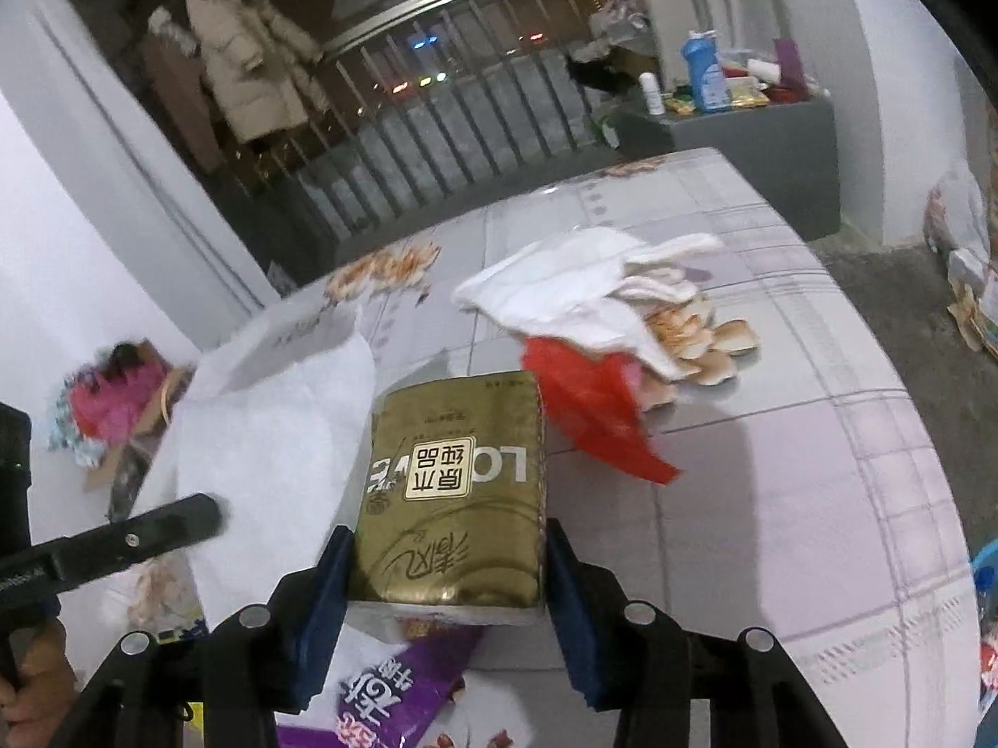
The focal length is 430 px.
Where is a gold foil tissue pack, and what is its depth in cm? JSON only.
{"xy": [449, 536], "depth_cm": 10.8}
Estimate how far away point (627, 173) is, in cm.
34.9
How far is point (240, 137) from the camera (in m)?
1.38
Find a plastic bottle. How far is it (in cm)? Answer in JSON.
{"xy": [650, 87], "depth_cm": 63.6}
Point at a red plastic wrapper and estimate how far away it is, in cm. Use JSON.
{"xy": [588, 401], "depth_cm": 17.4}
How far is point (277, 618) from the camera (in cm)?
7.9
